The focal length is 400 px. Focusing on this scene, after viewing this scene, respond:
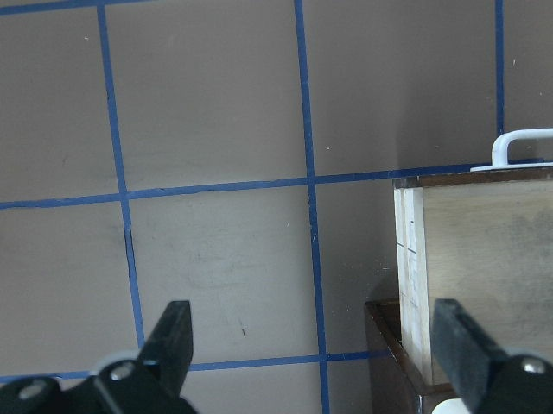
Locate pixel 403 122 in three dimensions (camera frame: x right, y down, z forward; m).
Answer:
(0.149, -0.104, 0.500)

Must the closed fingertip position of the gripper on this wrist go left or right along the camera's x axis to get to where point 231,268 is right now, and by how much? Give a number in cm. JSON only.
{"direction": "left", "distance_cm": 7.9}

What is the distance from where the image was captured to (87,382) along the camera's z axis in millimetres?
101

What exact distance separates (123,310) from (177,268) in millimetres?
92

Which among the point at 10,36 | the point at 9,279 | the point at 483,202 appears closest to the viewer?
the point at 483,202

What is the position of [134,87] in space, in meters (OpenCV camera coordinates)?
(-0.183, -0.146, 0.496)

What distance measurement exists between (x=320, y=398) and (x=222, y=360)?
0.461 ft

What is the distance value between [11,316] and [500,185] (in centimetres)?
60.7

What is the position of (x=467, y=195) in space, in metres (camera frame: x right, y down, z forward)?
(0.175, -0.010, 0.383)

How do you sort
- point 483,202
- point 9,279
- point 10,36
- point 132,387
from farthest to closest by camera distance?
point 9,279 → point 10,36 → point 483,202 → point 132,387

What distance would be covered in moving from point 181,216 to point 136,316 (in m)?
0.146

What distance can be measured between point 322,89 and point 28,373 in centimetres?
54.0

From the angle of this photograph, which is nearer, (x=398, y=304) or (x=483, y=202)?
(x=483, y=202)

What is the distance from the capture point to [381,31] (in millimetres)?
488

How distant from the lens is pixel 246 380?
54.0 centimetres

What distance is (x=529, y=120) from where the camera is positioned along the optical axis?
50.0 cm

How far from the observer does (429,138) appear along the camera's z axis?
50.3 centimetres

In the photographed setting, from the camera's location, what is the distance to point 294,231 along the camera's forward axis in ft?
1.695

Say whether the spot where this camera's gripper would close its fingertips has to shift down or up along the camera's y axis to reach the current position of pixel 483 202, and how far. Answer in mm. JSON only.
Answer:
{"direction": "up", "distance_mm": 42}

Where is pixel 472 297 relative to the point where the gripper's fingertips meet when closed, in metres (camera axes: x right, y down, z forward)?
(0.172, 0.051, 0.234)

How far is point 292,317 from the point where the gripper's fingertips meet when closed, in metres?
0.386

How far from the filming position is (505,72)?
493 millimetres

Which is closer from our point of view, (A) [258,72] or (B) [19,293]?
(A) [258,72]

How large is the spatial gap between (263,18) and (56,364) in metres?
0.523

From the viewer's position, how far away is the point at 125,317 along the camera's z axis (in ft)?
1.739

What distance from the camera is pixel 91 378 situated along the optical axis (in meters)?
0.098

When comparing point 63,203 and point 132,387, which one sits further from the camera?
point 63,203
